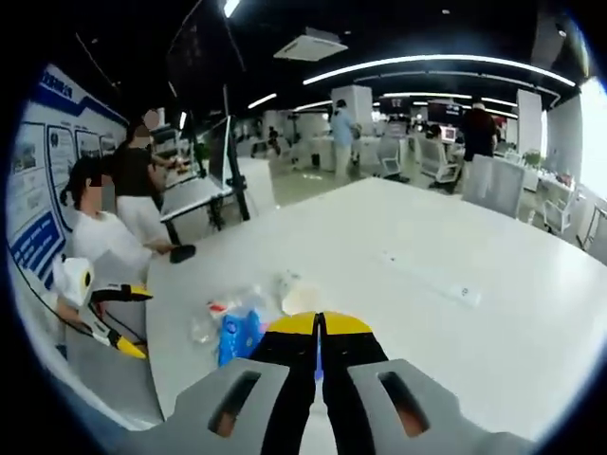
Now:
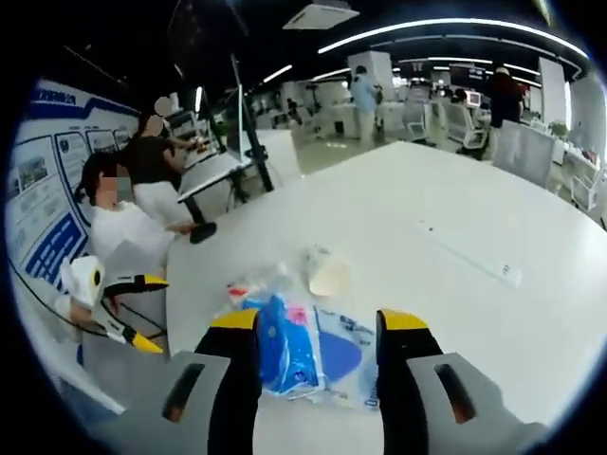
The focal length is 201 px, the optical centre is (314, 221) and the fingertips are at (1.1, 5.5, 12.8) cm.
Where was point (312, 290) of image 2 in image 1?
[284, 309]
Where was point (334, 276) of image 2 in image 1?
[304, 298]
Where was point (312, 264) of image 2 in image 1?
[284, 286]
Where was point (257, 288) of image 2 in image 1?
[234, 305]
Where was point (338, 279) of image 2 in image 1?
[307, 300]
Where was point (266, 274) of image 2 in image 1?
[242, 293]
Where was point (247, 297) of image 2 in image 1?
[227, 312]
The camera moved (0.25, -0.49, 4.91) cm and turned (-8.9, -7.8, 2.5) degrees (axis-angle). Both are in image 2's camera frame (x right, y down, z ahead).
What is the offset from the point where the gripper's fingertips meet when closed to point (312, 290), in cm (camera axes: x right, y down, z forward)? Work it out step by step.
Match in image 1: (284, 309)
Lens distortion: too large to triangulate
Depth by eye ≈ 30.5 cm
Right of the camera ≈ -0.4 cm
Down from the camera ≈ 10.9 cm
From the fingertips = (right, down, depth) - fingertips = (-0.4, 10.9, 30.5) - (1.1, 5.5, 12.8) = (-1.5, 5.4, 17.7) cm
Would closing now pinch that exact spot? no
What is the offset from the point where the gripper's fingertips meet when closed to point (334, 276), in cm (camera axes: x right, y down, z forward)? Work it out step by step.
Match in image 1: (304, 298)
Lens distortion: too large to triangulate
Depth by eye ≈ 31.1 cm
Right of the camera ≈ 3.1 cm
Down from the camera ≈ 8.7 cm
From the fingertips = (right, down, depth) - fingertips = (3.1, 8.7, 31.1) - (1.1, 5.5, 12.8) = (2.0, 3.2, 18.3) cm
Would closing now pinch that exact spot? no
